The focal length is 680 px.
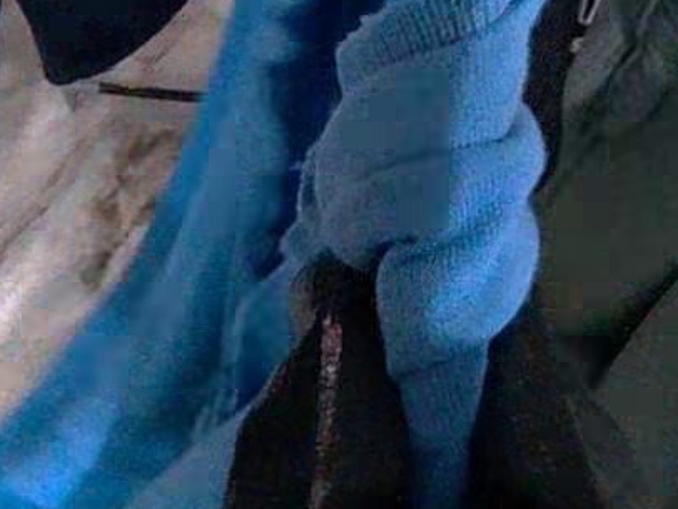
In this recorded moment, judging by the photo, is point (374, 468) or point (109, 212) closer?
point (374, 468)

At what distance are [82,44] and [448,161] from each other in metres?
0.610

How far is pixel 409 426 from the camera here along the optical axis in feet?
0.215

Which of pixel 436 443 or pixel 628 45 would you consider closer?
pixel 436 443

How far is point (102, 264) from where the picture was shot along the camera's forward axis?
86.5 cm

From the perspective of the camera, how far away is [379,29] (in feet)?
0.226

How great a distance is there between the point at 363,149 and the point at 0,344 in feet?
2.731

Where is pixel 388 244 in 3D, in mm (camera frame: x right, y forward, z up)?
(5, 70, 1)

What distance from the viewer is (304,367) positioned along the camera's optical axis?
0.218ft

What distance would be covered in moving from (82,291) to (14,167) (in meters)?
0.223

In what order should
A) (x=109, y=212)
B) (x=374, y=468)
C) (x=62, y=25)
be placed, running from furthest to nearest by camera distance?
1. (x=109, y=212)
2. (x=62, y=25)
3. (x=374, y=468)

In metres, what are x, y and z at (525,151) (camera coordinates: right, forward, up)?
(0.019, 0.068, 0.010)

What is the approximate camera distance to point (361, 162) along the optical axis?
0.237ft

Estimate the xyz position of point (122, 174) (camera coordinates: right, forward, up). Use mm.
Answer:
(-304, 945, 112)

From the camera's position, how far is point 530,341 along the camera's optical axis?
0.068m

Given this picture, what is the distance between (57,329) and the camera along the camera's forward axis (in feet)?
2.662

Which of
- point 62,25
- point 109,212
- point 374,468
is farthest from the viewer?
point 109,212

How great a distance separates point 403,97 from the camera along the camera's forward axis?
68mm

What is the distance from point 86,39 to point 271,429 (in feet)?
1.999

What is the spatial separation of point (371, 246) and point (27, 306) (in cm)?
84.5

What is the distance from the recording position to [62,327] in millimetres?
814
